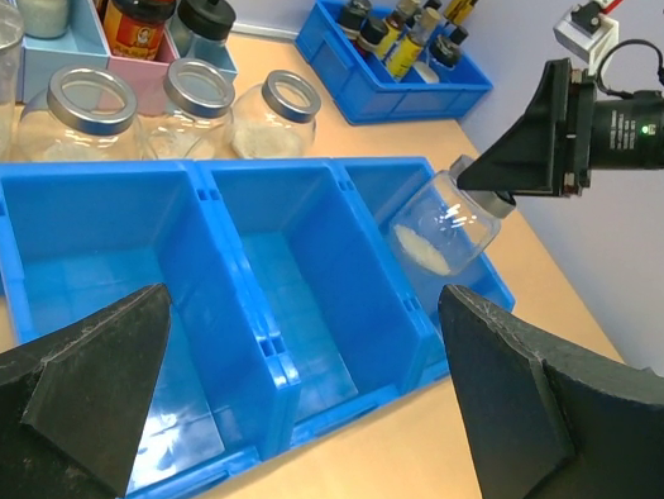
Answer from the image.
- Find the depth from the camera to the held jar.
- 441mm
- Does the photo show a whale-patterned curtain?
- No
